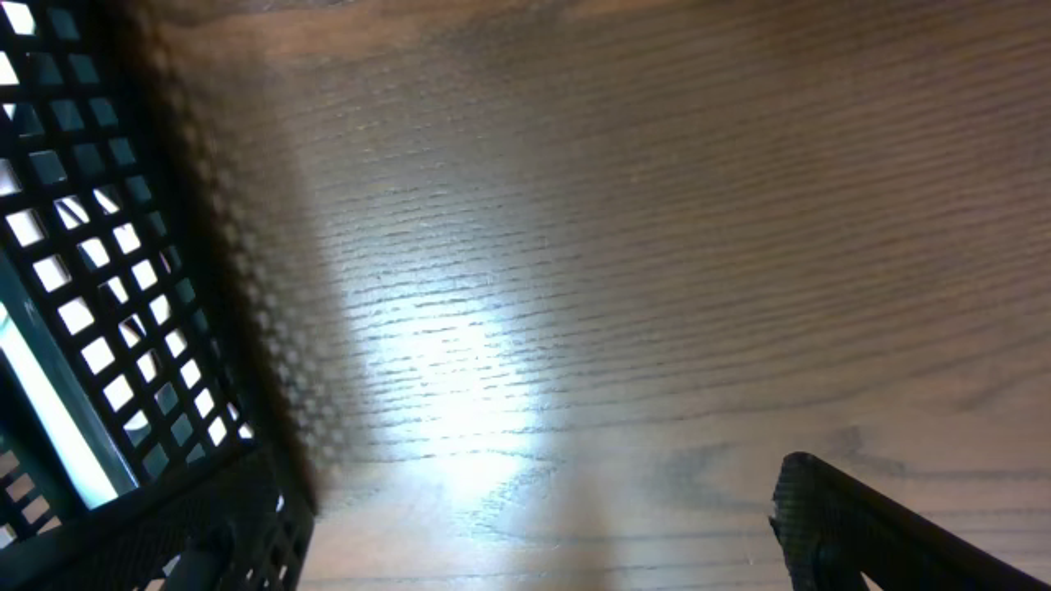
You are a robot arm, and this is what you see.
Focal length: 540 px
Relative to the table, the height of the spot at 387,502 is 0.0 cm.
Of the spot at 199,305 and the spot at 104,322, the spot at 104,322 is higher.
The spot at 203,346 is 2.6 cm above the table.
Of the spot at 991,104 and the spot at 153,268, the spot at 153,268 is higher.
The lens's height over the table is 19.4 cm.
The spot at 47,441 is 1.5 cm above the table.
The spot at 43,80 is 3.9 cm above the table.
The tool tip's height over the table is 12.0 cm.
